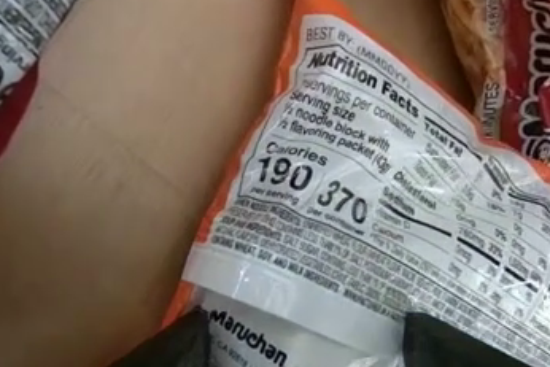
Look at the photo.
**Question:** is the orange packet @ (410,301) on the gripper's right side
**Answer:** Yep.

